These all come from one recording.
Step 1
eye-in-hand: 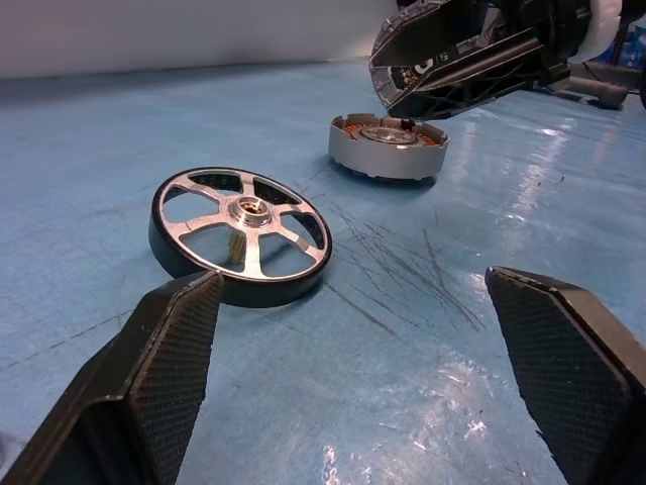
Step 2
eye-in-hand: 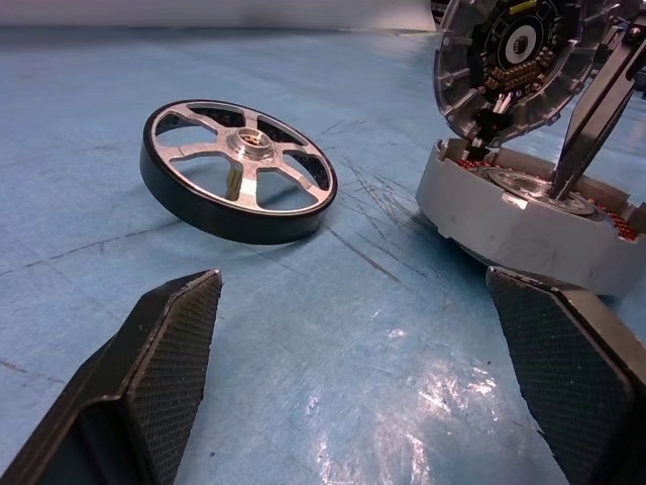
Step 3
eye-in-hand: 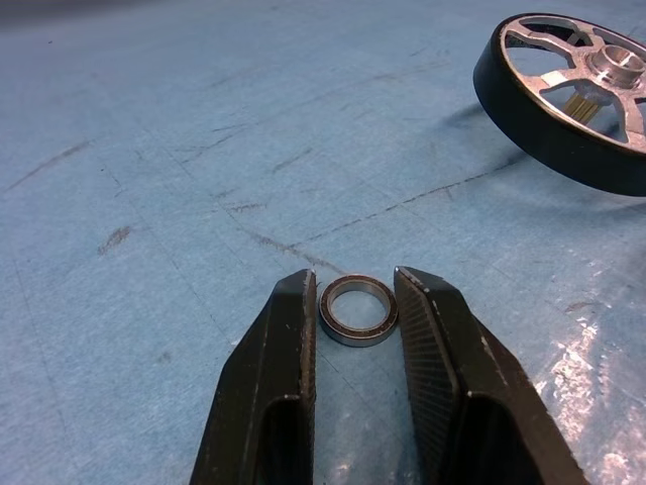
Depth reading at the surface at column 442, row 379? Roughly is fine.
7 centimeters
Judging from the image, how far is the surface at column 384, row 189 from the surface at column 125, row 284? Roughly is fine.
9 centimeters
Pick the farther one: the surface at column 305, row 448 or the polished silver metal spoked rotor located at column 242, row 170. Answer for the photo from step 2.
The polished silver metal spoked rotor located at column 242, row 170
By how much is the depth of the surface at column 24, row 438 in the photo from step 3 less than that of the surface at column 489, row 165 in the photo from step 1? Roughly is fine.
28 centimeters
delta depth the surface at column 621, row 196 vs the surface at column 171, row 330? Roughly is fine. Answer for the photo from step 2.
9 centimeters
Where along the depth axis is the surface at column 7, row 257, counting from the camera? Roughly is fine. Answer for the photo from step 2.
13 centimeters
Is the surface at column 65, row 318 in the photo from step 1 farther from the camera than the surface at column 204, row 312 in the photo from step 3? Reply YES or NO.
YES
